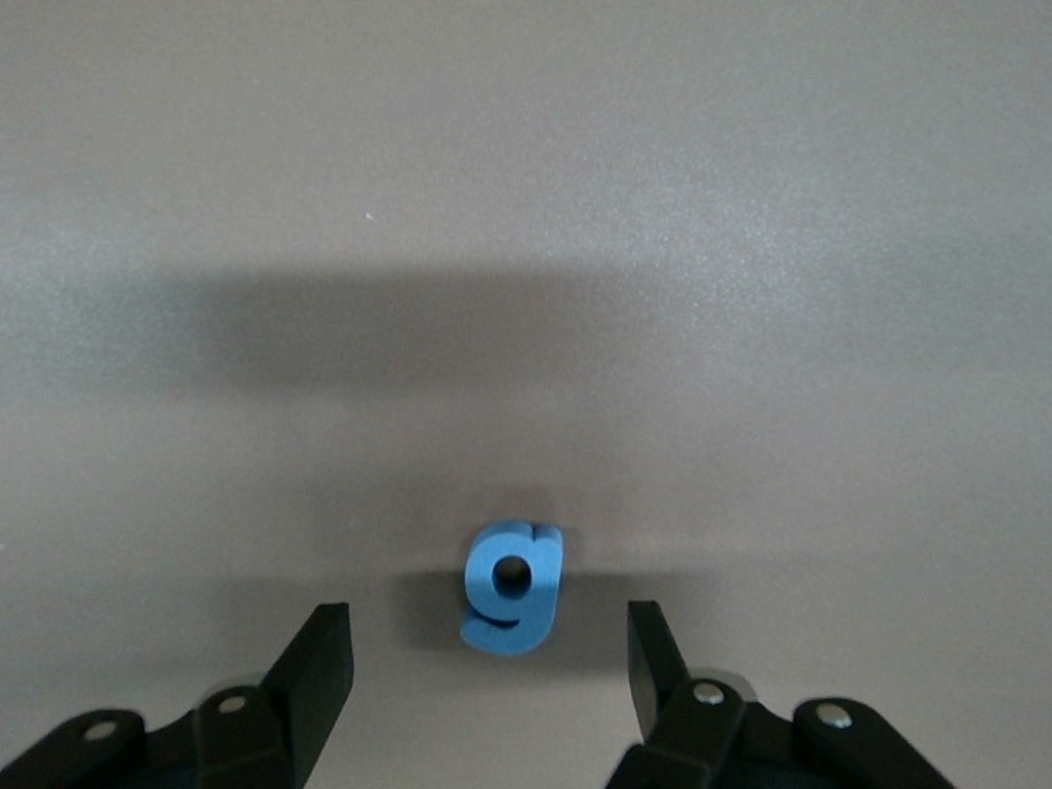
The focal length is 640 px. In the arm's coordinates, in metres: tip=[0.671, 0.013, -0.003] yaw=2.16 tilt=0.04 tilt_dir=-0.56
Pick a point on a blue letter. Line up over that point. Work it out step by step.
Blue letter: pixel (513, 571)
Going straight down, the gripper lands at: (487, 628)
Gap right in the image ≈ 0.007 m
Gap up in the image ≈ 0.014 m
Image right, in the arm's axes = (cos(yaw), sin(yaw)) = (cos(2.16), sin(2.16)) = (-0.556, 0.831)
Image up, in the arm's axes = (-sin(yaw), cos(yaw)) = (-0.831, -0.556)
Move = gap right × image right + gap up × image up = 0.007 × (-0.556, 0.831) + 0.014 × (-0.831, -0.556) = (-0.016, -0.002) m
New position = tip + move = (0.671, 0.013) + (-0.016, -0.002) = (0.655, 0.011) m
Distance to move = √((-0.016)² + (-0.002)²) = 0.016 m
Already lined up (within 0.02 m)? 0.016 < 0.02, so yes
